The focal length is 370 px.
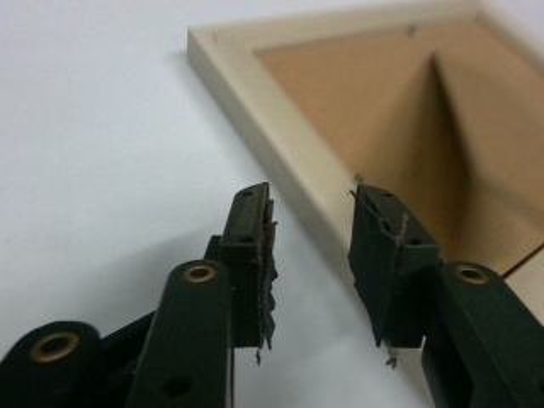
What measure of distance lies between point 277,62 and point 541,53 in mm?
206

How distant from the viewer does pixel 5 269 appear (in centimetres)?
13.3

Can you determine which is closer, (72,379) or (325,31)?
(72,379)

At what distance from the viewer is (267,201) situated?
0.340 ft

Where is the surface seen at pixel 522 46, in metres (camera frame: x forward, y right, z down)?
(0.270, 0.187, -0.117)

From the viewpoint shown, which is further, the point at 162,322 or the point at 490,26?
the point at 490,26

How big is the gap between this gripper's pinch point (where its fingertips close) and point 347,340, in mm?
63

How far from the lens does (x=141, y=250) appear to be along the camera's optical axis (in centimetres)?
14.7

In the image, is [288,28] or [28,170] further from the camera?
[288,28]

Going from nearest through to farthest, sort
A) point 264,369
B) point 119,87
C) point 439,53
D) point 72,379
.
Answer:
1. point 72,379
2. point 264,369
3. point 119,87
4. point 439,53

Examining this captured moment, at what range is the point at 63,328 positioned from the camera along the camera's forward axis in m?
0.062

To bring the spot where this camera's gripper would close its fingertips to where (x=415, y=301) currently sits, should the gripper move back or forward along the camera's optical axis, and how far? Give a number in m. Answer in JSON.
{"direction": "back", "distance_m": 0.035}

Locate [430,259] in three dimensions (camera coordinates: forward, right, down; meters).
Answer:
(0.076, 0.033, 0.011)

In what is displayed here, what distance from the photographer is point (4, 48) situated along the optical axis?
190mm

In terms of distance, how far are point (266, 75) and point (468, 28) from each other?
0.180 m

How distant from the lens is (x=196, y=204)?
0.540 feet

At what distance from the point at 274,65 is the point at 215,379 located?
189mm

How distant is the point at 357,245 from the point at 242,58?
0.142m

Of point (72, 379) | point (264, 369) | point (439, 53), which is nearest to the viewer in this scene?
point (72, 379)

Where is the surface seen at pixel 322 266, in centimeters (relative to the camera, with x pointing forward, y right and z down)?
(16.5, 2.2, 2.8)

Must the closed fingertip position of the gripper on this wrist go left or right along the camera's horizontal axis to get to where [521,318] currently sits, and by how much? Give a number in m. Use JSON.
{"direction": "right", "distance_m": 0.029}

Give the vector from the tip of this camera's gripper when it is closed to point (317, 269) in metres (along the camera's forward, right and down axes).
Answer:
(0.051, 0.008, 0.022)

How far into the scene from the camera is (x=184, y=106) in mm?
195

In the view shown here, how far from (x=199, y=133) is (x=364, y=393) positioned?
13.8 cm

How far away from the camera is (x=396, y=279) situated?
0.252 ft

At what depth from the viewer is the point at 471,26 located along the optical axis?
0.275 m

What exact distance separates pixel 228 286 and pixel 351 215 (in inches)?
4.04
